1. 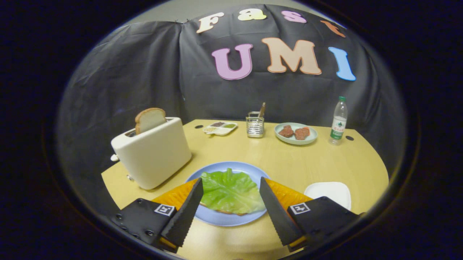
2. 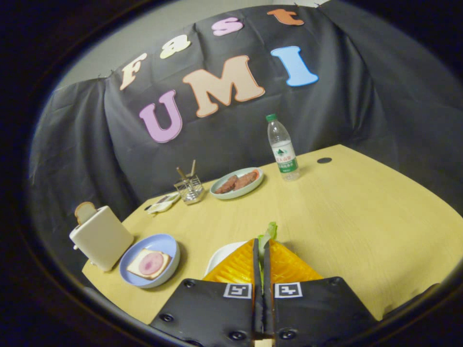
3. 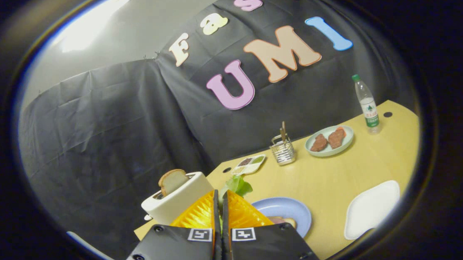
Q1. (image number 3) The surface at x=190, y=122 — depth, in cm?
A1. ~110.9cm.

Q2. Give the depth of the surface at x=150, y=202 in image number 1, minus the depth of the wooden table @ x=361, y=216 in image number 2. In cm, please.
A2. -15.1cm.

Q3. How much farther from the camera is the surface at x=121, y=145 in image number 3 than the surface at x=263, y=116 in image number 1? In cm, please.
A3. 14.7cm.

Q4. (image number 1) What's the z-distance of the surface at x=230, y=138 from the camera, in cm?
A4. ~58.1cm.

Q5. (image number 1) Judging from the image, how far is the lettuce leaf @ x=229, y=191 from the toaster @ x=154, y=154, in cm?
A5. ~21.9cm.

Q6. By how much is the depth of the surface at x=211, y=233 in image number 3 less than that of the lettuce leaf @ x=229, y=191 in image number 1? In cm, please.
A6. 18.0cm.

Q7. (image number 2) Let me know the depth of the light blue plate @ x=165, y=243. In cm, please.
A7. ~36.6cm.

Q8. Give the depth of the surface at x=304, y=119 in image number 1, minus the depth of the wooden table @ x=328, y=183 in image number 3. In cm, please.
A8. 45.6cm.

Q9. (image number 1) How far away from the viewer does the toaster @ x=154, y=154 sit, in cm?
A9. ~25.4cm.

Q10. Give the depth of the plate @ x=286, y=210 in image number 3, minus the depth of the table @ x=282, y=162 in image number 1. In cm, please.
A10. -10.8cm.

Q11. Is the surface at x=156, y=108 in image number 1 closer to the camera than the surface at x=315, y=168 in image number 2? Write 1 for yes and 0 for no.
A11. 1

